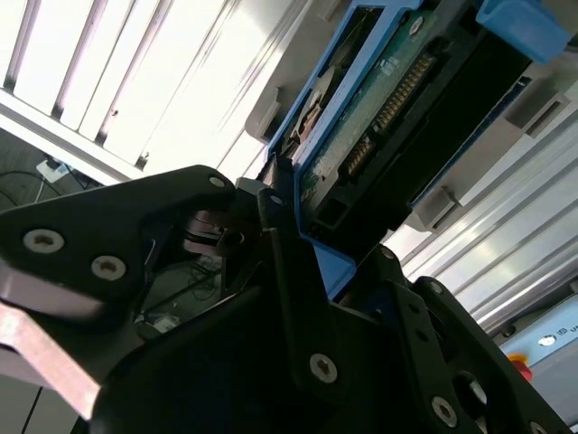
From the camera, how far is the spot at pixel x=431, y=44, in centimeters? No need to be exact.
10
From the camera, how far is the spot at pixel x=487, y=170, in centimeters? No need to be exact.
32
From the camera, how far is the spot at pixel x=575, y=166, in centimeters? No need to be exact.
33
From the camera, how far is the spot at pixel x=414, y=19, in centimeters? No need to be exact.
12
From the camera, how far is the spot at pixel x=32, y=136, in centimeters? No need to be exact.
32
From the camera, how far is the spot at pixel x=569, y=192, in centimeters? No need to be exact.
34
